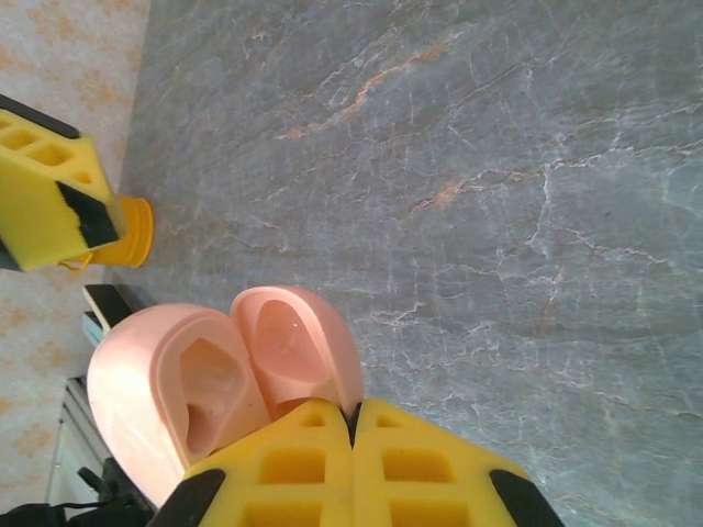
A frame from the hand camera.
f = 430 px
Operator: What left-right shift would put the TCP in line with the pale pink round charging case @ (x=187, y=378)?
Robot: Left by 3.0 centimetres
Operator: How far is the pale pink round charging case @ (x=187, y=378) from the tool's pointing line, up or down, in the wrist camera image?
Robot: Up by 2.0 centimetres
